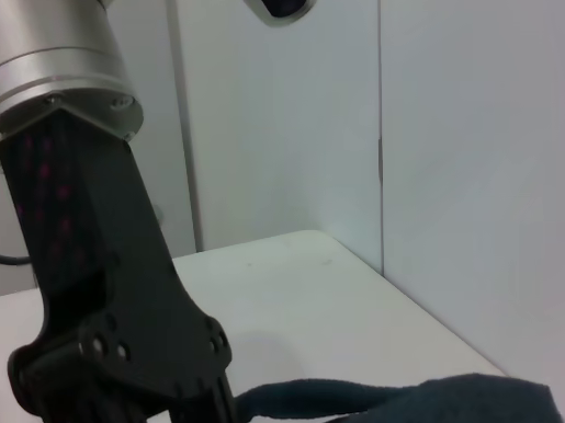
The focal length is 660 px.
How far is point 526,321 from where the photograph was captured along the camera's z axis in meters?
0.529

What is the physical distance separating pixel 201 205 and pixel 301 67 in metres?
0.611

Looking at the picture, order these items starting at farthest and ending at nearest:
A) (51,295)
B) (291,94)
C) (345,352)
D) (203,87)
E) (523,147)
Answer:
(203,87)
(291,94)
(345,352)
(523,147)
(51,295)

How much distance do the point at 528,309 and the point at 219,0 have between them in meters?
0.654

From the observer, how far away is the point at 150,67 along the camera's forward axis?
4.151ft

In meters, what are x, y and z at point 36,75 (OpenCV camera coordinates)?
(-0.088, -0.049, 0.238)

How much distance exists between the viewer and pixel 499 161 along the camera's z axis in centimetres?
51.5

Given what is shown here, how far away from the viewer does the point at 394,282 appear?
0.703 meters

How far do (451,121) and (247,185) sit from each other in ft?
1.708

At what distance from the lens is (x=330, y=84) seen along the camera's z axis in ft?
2.369

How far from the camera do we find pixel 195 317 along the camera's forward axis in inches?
10.40

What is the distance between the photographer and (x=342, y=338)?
0.623 metres

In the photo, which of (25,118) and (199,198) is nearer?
(25,118)

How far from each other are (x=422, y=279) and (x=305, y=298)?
0.400ft

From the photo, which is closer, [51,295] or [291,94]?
[51,295]

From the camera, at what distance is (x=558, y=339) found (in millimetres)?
502

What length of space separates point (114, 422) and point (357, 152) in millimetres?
531

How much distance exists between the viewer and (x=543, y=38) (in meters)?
0.449

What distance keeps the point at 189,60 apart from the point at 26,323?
0.610m

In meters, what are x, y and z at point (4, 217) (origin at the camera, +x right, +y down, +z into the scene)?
(-0.573, 0.012, 1.370)

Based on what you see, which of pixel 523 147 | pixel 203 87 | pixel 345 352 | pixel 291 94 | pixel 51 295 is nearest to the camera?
pixel 51 295

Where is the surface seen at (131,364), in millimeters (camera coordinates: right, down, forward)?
(-49, 50, 217)

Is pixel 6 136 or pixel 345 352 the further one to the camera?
pixel 345 352
